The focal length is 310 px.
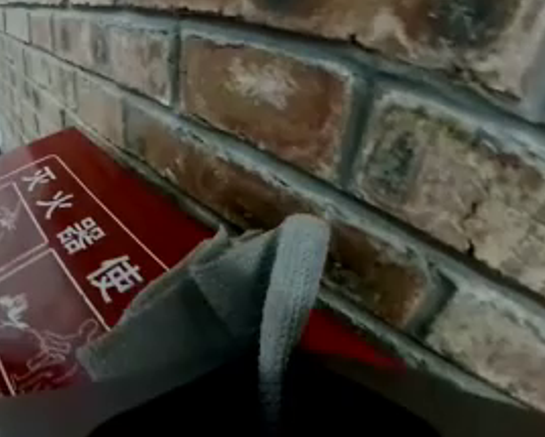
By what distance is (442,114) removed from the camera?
0.093m

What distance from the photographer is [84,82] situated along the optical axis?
0.850 ft

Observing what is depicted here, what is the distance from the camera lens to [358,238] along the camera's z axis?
13.8cm

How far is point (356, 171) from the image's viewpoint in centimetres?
12.4

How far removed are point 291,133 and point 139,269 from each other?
0.319 feet

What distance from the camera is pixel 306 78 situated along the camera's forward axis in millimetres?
120

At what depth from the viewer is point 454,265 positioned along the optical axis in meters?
0.113

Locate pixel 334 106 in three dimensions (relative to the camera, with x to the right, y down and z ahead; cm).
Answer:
(2.5, -4.5, 11.8)

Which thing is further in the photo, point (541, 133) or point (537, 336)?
point (537, 336)

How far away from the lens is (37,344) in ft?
0.348

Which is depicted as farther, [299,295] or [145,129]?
[145,129]

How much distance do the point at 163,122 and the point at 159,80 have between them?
1.14 inches

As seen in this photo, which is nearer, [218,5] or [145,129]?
[218,5]

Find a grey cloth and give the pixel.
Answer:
(238, 291)

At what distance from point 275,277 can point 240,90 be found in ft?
0.313

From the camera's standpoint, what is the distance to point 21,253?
13.9 centimetres

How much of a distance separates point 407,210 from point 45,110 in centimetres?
50.7

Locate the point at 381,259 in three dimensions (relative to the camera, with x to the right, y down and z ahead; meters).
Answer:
(0.050, 0.019, 0.135)

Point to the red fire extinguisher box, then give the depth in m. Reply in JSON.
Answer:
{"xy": [15, 263], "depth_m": 0.134}
